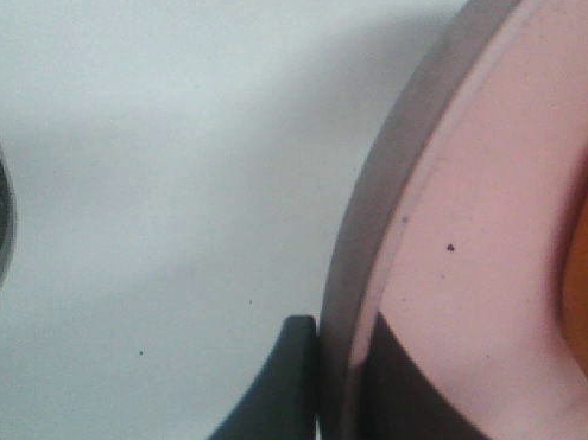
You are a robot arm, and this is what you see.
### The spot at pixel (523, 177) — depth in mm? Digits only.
131

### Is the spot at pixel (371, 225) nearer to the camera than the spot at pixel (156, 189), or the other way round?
spot at pixel (371, 225)

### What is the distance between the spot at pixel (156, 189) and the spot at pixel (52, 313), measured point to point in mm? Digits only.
51

